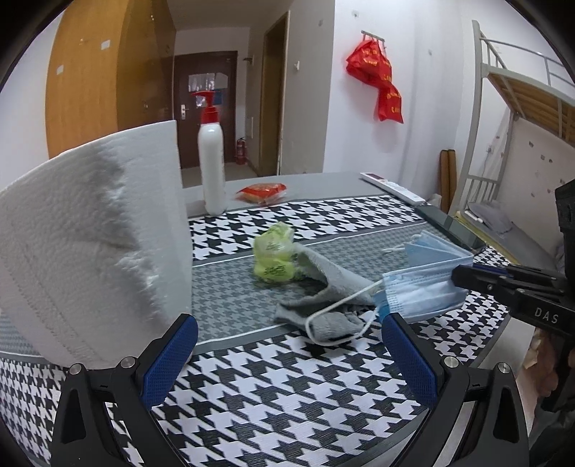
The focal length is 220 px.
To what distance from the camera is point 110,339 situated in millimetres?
100

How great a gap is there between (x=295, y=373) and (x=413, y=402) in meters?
0.098

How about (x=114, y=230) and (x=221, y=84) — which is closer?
(x=114, y=230)

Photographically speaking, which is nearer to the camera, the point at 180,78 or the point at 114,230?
the point at 114,230

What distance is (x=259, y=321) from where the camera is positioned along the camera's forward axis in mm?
187

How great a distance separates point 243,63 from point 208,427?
13.425 ft

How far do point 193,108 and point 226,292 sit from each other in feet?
12.428

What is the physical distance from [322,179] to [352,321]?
428mm

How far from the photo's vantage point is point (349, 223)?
343 millimetres

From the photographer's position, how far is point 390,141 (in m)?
1.422

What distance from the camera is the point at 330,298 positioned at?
0.614ft

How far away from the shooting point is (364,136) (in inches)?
52.34

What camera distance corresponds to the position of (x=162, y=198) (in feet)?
0.447

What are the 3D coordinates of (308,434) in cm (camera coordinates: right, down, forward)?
(1.3, 12.2, 10.8)

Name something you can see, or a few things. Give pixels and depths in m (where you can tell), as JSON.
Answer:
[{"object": "scrunched yellow-green plastic wrapper", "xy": [273, 259], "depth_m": 0.202}, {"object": "hanging red bag", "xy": [377, 79], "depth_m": 1.006}, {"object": "crumpled grey cloth", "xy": [323, 287]}, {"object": "white foam block", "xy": [90, 234]}]

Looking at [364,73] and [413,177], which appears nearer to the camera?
[364,73]

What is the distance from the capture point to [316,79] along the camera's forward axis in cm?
116.7

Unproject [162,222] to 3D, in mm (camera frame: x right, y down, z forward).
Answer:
(-85, -18, 132)
